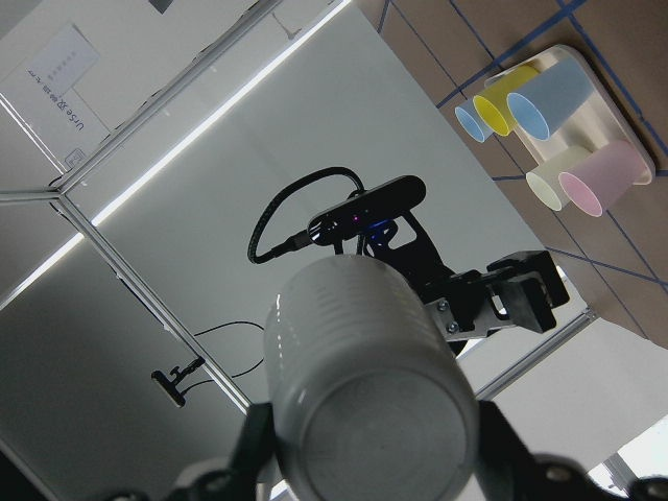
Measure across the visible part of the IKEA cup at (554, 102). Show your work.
Actual span ≈ 6.3 cm
Edges: (537, 76), (566, 119)
Apparent span = √((566 − 537)² + (119 − 76)²) = 52 px
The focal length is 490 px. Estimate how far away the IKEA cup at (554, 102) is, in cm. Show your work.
Distance from the camera = focal length × actual span / apparent span = 490 × 6.3 / 52 = 59.4 cm
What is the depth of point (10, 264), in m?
2.408
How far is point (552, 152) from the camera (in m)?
0.841
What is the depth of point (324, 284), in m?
0.174
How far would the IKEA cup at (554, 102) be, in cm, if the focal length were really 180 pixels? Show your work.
Distance from the camera = focal length × actual span / apparent span = 180 × 6.3 / 52 = 21.8 cm
